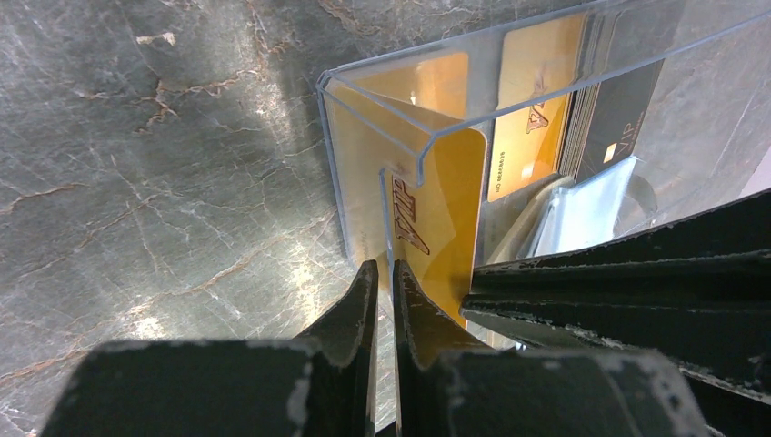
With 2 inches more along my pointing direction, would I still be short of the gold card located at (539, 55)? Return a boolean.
True
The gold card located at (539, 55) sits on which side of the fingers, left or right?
Right
